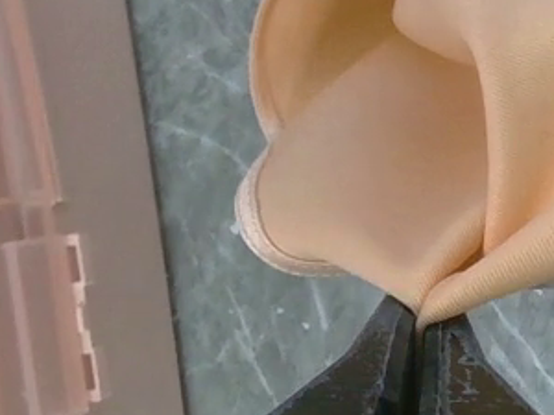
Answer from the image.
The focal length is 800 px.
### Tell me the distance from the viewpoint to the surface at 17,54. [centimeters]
34.0 centimeters.

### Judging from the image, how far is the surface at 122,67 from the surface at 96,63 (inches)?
1.0 inches.

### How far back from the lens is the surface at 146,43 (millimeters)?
447 millimeters.

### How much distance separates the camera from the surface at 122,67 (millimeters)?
427 millimeters.

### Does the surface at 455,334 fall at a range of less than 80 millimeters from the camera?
No.

